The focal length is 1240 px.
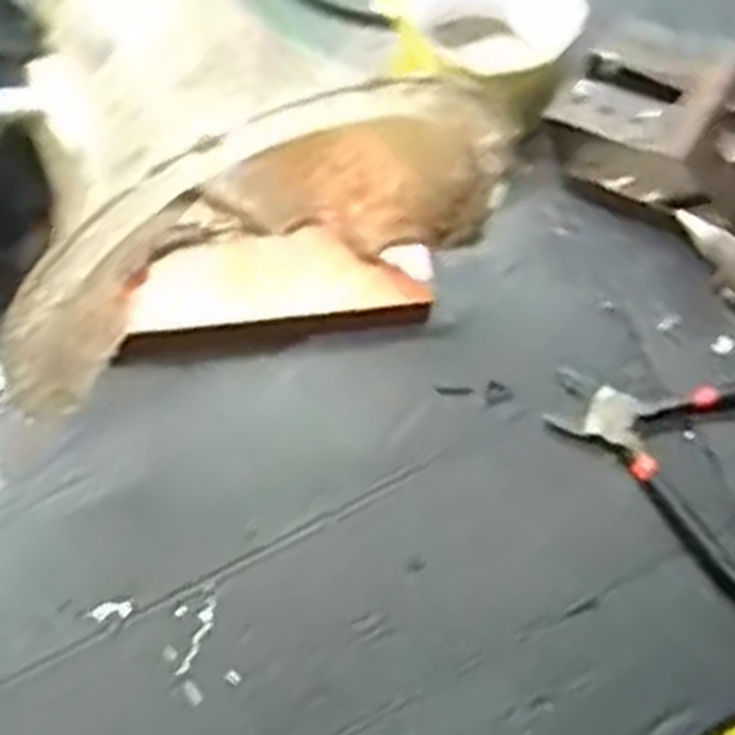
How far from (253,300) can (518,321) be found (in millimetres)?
123

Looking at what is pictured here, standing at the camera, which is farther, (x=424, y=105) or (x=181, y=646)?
(x=181, y=646)

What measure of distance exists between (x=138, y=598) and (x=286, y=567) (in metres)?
0.063

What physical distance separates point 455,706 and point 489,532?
7.4cm

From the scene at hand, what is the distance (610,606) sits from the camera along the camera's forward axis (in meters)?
0.541

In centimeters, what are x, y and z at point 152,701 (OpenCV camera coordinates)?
(-8.7, 13.4, 51.2)

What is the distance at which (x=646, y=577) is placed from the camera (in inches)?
21.51

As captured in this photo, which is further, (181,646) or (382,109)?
(181,646)

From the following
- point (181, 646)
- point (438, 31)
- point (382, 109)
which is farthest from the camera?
point (438, 31)

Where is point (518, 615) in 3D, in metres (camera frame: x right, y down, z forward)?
(0.063, 0.103, 0.537)

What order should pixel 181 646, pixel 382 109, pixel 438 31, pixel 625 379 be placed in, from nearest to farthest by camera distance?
1. pixel 382 109
2. pixel 181 646
3. pixel 625 379
4. pixel 438 31

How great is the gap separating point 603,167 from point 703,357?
0.343ft

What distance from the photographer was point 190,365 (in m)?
0.560

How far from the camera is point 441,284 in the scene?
58.9 cm

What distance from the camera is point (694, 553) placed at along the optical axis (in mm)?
552

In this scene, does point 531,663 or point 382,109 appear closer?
point 382,109

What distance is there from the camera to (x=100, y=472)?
1.794 ft

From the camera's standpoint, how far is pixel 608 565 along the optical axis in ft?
1.794

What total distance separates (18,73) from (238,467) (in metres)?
0.193

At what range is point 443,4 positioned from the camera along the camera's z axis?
0.622 m

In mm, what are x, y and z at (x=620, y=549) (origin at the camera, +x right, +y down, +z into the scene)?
(108, 78, 549)

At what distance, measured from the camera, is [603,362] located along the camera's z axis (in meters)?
0.575

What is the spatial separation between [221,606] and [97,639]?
53mm
